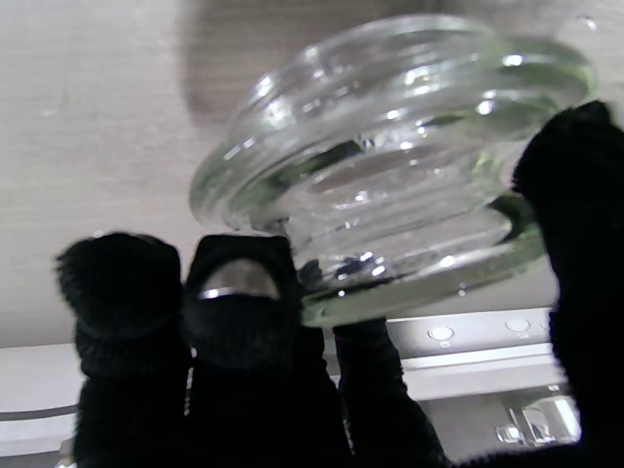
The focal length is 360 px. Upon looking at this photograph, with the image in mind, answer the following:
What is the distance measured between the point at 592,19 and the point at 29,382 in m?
0.590

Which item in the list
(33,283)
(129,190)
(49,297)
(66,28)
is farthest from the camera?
(49,297)

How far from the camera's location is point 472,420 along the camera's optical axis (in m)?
0.407

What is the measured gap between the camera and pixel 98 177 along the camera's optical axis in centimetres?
14.0

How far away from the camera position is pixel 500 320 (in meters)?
0.469

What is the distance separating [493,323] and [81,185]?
478mm

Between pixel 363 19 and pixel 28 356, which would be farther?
pixel 28 356

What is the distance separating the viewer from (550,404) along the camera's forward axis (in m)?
0.416

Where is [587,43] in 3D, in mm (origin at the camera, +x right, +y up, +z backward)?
(82, 57, -110)

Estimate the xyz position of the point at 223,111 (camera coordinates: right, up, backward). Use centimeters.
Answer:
(-3.0, 4.1, -11.7)

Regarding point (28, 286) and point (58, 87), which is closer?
point (58, 87)

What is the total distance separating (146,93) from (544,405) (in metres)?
0.497

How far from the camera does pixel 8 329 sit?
0.342 meters

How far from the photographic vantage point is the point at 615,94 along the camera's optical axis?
0.132 m

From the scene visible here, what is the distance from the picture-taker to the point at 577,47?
0.111 metres

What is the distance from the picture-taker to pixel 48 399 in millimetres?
412

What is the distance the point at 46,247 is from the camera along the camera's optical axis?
19.0cm

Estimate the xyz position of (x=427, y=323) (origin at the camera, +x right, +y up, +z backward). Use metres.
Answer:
(0.145, -0.113, -0.464)

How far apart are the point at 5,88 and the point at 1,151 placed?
3.3 cm

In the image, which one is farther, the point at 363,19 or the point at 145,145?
the point at 145,145

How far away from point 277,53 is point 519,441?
46.6cm

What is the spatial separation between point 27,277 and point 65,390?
0.897 ft

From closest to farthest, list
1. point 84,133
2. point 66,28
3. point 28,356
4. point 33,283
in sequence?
point 66,28, point 84,133, point 33,283, point 28,356
